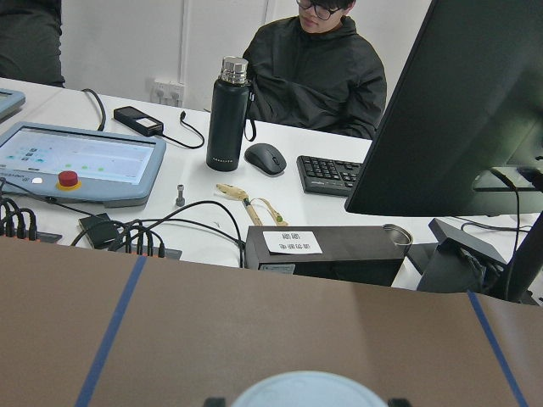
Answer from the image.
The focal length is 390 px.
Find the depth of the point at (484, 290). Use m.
0.624m
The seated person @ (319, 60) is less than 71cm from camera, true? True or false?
False
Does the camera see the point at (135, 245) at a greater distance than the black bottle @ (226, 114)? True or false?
False
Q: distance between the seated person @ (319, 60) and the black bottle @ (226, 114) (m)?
0.697m
